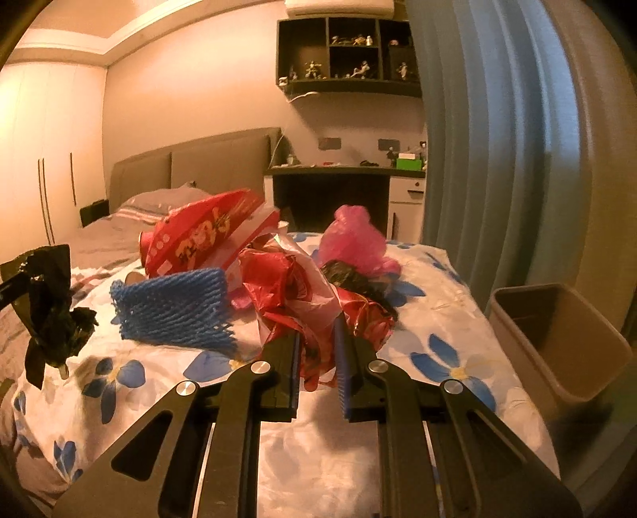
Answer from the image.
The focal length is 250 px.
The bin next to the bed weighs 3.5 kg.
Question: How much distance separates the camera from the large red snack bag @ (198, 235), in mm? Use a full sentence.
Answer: From where the picture was taken, the large red snack bag @ (198, 235) is about 240 millimeters away.

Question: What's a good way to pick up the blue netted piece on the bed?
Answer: Pinch it gently around the middle and lift straight up, since it looks soft and easy to squash.

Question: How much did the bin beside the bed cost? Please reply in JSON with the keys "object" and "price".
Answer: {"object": "bin beside the bed", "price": "can't tell from the photo"}

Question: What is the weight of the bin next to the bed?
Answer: The bin next to the bed weighs 3.5 kg.

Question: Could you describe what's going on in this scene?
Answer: A gripper is reaching over a bed in a bedroom, where crumpled wrappers and bags are scattered on a flower-patterned cover. A bin stands to the right beside long curtains. Behind the bed are a desk and a dark wall shelf with small figures on it.

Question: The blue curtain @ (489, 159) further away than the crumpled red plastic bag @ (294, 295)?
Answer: yes

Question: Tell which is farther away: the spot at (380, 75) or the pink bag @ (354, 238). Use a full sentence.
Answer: Comparing the pink bag @ (354, 238) and the spot at (380, 75), the more distant object is the spot at (380, 75).

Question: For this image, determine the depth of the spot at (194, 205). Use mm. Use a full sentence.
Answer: The camera's distance to the spot at (194, 205) comes out to 240 millimeters.

